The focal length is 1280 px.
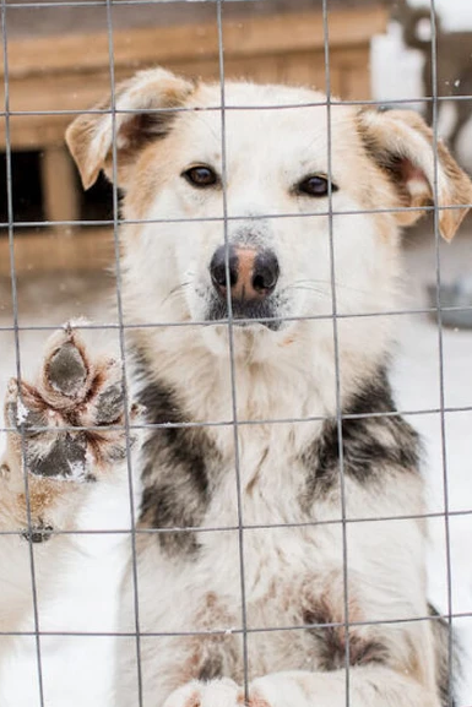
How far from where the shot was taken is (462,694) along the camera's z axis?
2.75 meters

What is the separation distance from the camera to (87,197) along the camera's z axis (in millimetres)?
6706

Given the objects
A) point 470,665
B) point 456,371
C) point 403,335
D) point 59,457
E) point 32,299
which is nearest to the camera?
point 59,457

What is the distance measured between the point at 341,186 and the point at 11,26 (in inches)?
226

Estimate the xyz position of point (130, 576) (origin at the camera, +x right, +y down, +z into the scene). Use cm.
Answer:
(-20, 42, 244)

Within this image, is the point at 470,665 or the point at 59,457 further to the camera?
the point at 470,665

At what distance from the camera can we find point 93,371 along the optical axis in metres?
2.12

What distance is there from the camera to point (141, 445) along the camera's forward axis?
250 cm

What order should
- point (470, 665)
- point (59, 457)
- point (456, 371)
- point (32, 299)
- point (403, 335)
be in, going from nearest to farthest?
point (59, 457)
point (403, 335)
point (470, 665)
point (456, 371)
point (32, 299)

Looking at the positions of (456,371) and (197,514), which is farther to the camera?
(456,371)

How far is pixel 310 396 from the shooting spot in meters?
2.41

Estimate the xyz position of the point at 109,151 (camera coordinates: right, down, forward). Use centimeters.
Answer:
(-24, -39, 243)

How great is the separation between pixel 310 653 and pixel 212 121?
98 cm

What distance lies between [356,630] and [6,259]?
4548 mm

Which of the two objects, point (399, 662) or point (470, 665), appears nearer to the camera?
point (399, 662)

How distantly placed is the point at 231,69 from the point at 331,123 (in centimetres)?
429

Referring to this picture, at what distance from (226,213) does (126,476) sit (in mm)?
493

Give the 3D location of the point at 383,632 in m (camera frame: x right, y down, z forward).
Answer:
(0.26, 0.49, 2.28)

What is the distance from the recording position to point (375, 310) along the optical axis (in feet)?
7.96

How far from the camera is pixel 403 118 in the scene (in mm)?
2371

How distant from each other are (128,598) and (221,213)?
77cm

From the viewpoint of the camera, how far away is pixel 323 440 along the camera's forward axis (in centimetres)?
237

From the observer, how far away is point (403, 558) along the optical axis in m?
2.33
